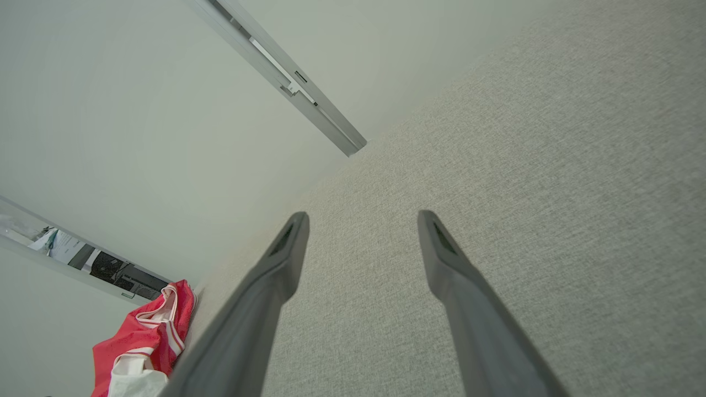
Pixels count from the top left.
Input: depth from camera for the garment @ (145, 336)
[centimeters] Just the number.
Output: 43.4
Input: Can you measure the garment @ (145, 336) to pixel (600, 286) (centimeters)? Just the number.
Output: 58.6
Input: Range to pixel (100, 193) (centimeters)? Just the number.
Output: 88.5
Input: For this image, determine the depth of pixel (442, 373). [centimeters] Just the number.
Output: 16.2
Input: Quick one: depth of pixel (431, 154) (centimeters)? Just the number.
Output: 29.2
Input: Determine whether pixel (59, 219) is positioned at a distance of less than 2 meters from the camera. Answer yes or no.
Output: Yes.
